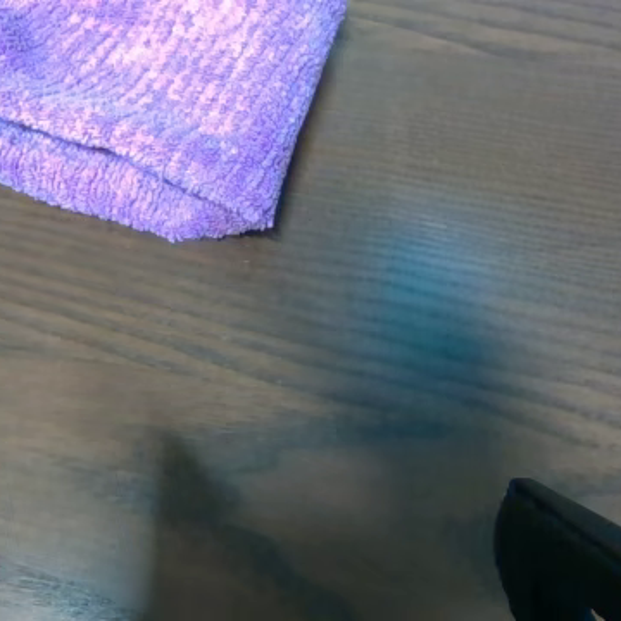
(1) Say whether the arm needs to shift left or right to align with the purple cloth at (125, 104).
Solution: Left
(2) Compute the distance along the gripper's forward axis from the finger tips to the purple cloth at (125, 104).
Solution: Approximately 15.5 centimetres
